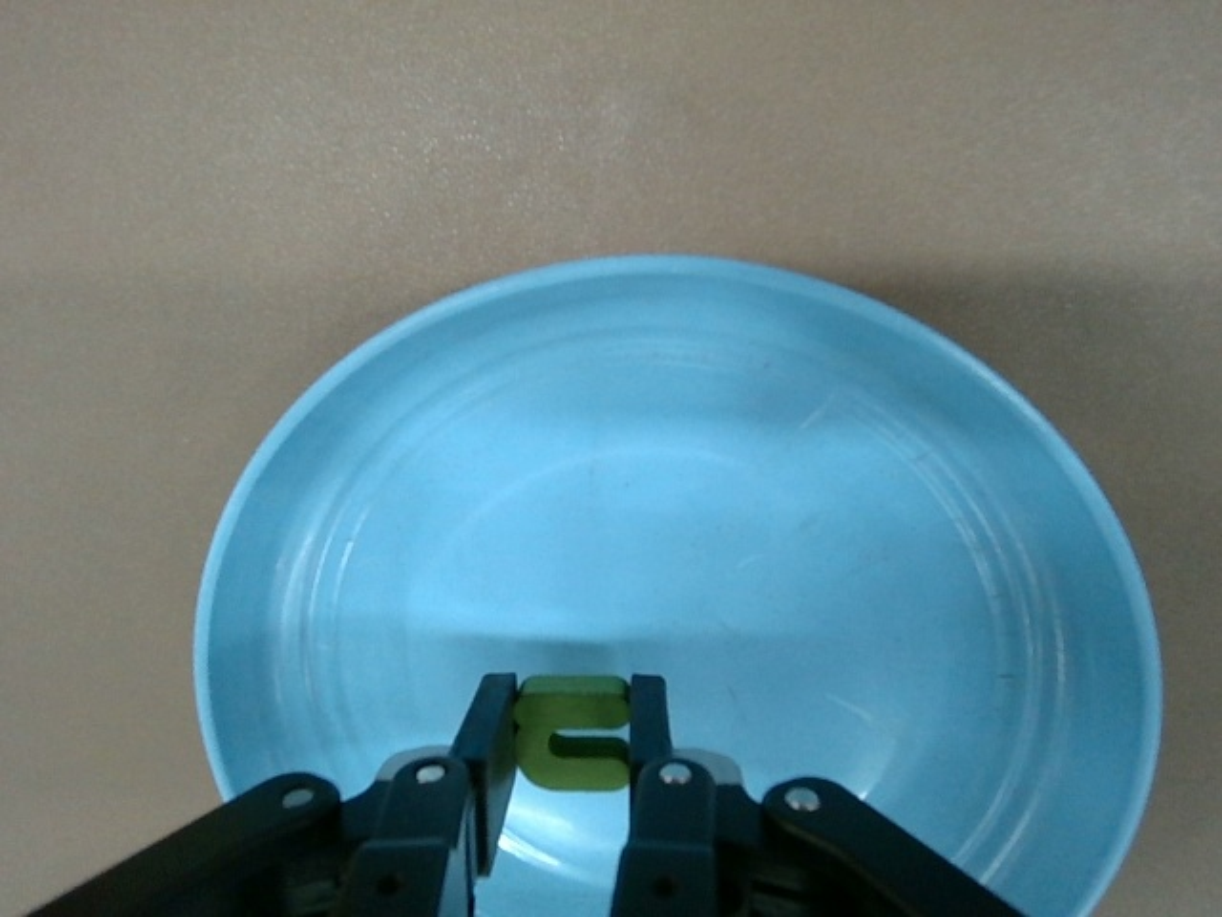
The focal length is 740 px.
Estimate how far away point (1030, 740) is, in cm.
16.0
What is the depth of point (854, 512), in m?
0.158
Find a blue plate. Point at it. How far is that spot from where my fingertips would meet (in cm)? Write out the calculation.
Where the fingertips would meet: pixel (570, 746), depth ≈ 16.4 cm
Blue plate: pixel (728, 478), depth ≈ 15.9 cm
Ahead = object depth - fingertip depth = 15.9 - 16.4 = -0.5 cm
Right of the fingertips ≈ 3.4 cm
Down from the fingertips ≈ -6.0 cm
Distance = √(ahead² + right² + down²) = √((-0.5)² + 3.4² + (-6.0)²) = 6.9 cm
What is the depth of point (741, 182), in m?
0.147
